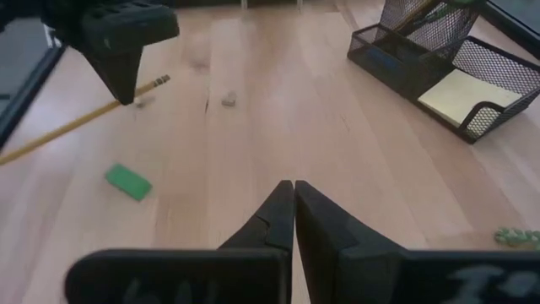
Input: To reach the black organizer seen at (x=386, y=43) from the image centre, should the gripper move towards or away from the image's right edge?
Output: Towards
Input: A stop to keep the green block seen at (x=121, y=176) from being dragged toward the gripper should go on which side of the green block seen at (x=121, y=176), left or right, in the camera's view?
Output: Right
